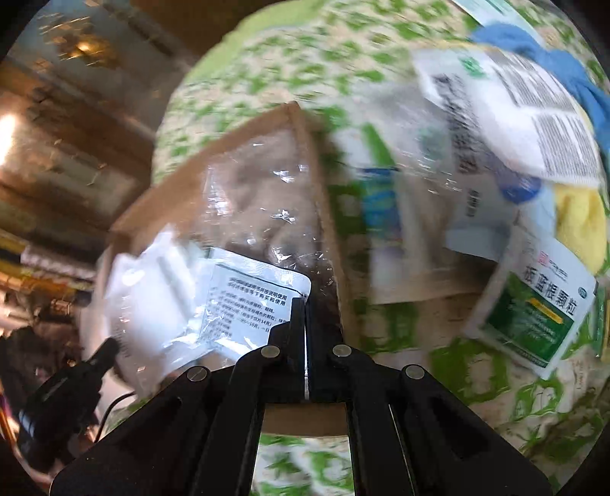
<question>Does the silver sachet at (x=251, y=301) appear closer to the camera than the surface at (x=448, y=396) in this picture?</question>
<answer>No.</answer>
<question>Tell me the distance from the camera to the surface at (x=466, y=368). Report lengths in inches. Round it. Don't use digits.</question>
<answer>Four inches.</answer>
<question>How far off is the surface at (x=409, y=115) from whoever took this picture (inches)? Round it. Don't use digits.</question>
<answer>Five inches.</answer>
